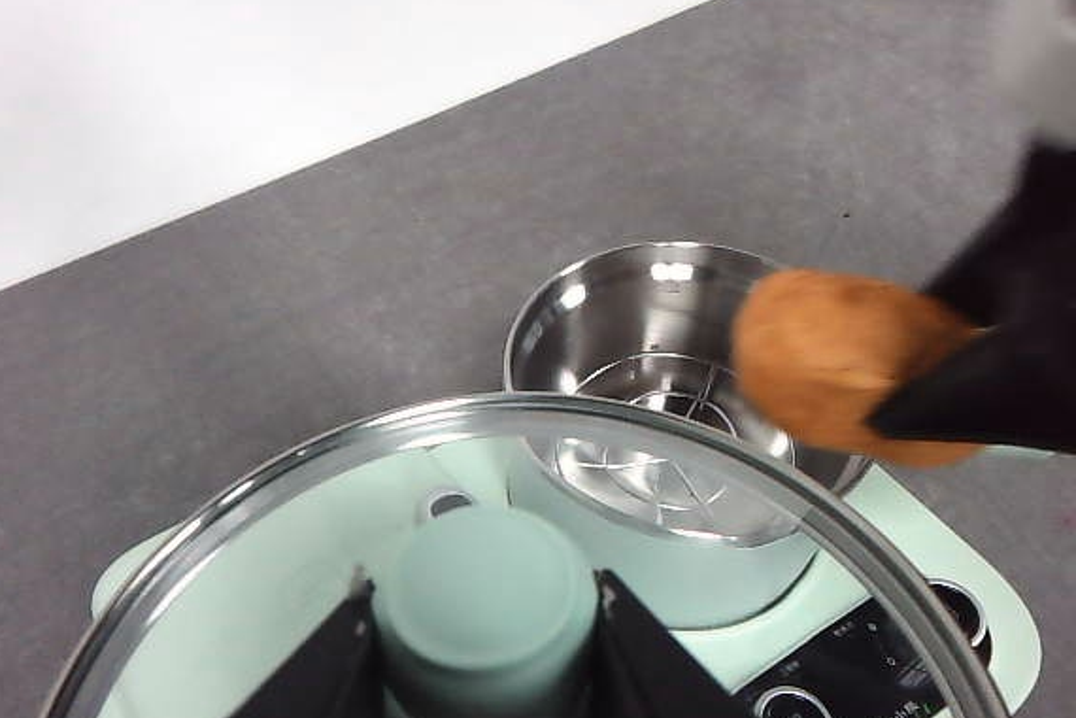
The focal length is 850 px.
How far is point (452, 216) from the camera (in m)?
0.64
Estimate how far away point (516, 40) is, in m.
0.71
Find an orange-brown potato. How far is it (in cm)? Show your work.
Location: (825, 342)
Edge pixels: (842, 451), (878, 281)
Apparent size = sqrt((878 - 842)**2 + (451 - 281)**2) = 174 px
Real size ~ 4.8 cm
Depth = focal length * real size / apparent size = 850 * 4.8 / 174 = 23.4 cm
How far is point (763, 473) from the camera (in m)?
0.17
